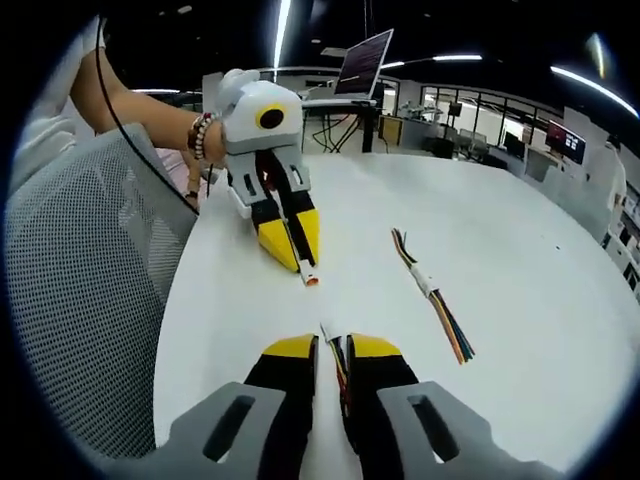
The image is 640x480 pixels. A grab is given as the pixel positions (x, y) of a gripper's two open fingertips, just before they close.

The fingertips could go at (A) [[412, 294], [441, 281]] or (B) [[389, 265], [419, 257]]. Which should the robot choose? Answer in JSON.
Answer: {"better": "A", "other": "slips"}

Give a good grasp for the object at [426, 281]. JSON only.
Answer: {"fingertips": [[411, 288], [439, 281]]}

